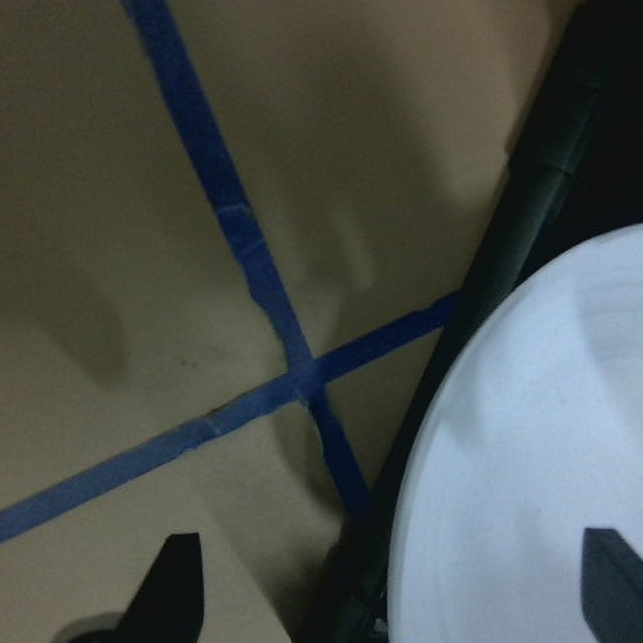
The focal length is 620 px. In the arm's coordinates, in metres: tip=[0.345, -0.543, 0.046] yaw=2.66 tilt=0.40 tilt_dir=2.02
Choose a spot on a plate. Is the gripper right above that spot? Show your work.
Plate: pixel (600, 405)
Where the gripper would land: (328, 450)
Error right in the image ≈ 0.093 m
Error up in the image ≈ 0.008 m
Image right, in the arm's axes = (cos(yaw), sin(yaw)) = (cos(2.66), sin(2.66)) = (-0.886, 0.463)
Image up, in the arm's axes = (-sin(yaw), cos(yaw)) = (-0.463, -0.886)
Move = error right × image right + error up × image up = 0.093 × (-0.886, 0.463) + 0.008 × (-0.463, -0.886) = (-0.086, 0.036) m
Target = tip + move = (0.345, -0.543) + (-0.086, 0.036) = (0.259, -0.507) m
Length of the move = √((-0.086)² + 0.036²) = 0.093 m
Lined up (within 0.02 m)? 0.093 ≥ 0.02, so no
